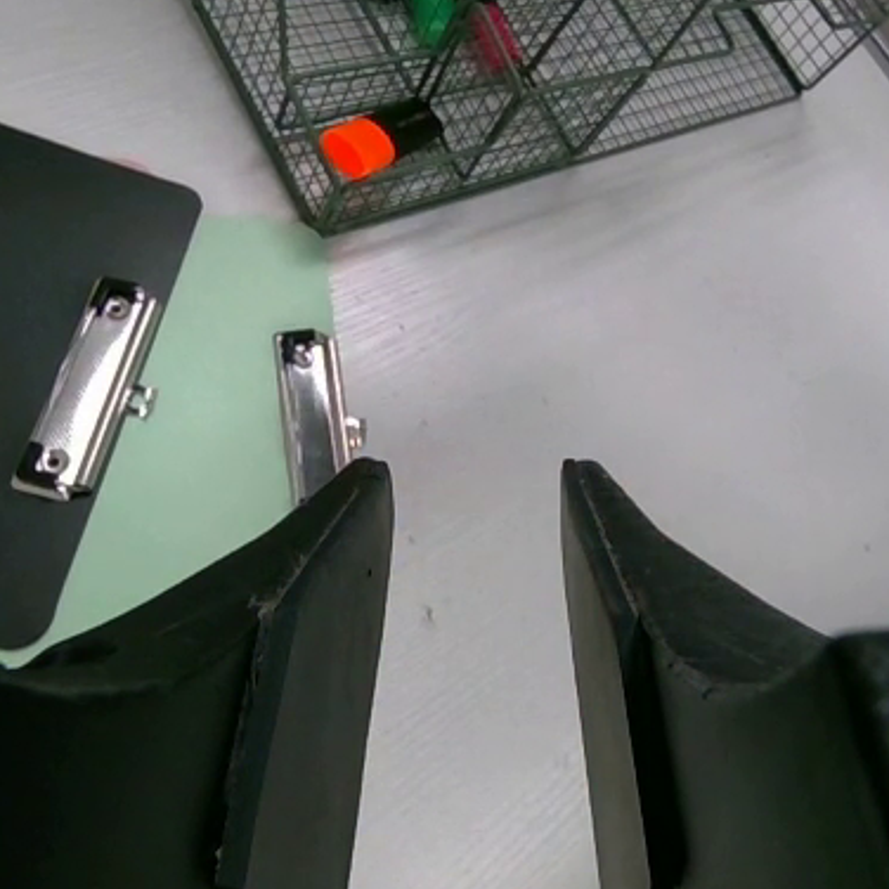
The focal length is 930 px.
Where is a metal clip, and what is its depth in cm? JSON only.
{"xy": [313, 414], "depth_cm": 42.0}
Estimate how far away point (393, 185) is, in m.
0.49
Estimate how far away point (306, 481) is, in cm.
40.7
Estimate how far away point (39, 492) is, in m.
0.36
